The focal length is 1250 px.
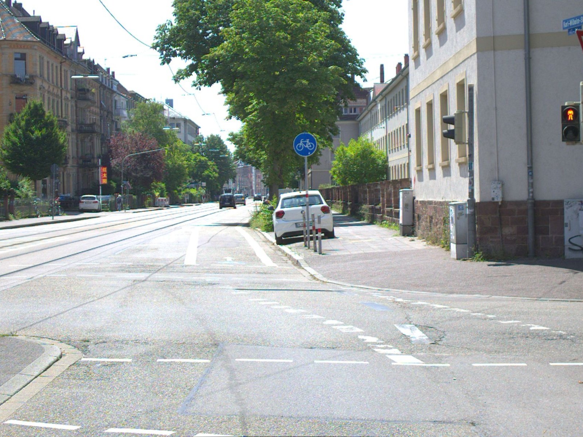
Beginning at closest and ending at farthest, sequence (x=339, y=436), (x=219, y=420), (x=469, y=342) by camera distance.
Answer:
(x=339, y=436) → (x=219, y=420) → (x=469, y=342)

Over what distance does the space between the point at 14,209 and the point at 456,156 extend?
48877 millimetres

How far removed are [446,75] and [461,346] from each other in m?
17.4

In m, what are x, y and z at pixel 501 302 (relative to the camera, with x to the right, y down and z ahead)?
(2.93, 1.17, 17.47)

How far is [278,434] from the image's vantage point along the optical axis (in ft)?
26.3

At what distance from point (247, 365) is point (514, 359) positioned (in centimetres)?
248

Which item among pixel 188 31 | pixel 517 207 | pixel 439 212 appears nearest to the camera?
pixel 517 207

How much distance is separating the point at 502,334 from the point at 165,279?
31.5 ft

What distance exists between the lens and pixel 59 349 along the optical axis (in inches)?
457

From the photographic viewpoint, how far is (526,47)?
2299cm

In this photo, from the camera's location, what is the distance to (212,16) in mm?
59743

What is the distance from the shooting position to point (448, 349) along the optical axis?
1235 centimetres

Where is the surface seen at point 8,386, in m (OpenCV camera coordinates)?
(-2.18, 1.29, 9.62)

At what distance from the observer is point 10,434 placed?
798cm

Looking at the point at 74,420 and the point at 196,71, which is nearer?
the point at 74,420

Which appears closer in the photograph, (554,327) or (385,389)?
(385,389)

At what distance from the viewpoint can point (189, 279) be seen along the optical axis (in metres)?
21.8

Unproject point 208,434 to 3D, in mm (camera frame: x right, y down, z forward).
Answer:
(-527, 1364, 7944)

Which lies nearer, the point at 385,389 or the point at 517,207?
the point at 385,389

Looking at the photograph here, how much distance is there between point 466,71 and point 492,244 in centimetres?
455

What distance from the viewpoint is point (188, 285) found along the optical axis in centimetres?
2017

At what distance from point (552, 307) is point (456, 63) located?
39.7ft

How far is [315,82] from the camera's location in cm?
5040
